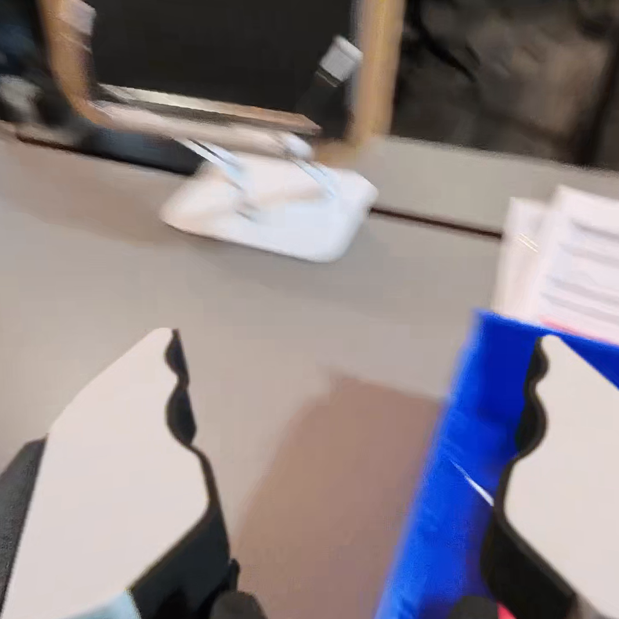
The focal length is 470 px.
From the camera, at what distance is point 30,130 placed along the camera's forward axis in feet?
2.704

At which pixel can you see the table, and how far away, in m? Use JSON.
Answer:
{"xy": [103, 278], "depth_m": 0.556}

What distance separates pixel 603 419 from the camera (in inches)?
3.36

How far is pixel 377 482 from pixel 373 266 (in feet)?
0.811

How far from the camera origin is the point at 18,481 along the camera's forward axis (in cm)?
8.0

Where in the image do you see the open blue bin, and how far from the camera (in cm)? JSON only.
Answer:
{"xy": [429, 489], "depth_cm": 24.5}

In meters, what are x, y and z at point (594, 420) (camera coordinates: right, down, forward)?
(0.058, 0.023, 0.086)

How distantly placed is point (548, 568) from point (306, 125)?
408 mm

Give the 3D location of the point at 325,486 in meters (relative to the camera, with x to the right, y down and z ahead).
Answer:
(0.015, 0.140, 0.349)

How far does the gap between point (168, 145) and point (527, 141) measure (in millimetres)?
1786

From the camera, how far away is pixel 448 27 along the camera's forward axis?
2.948 metres

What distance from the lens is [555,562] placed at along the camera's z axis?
0.060 meters

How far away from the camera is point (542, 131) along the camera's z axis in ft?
6.761

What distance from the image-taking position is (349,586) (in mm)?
298

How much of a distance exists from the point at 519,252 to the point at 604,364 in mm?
237

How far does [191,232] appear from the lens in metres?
0.592
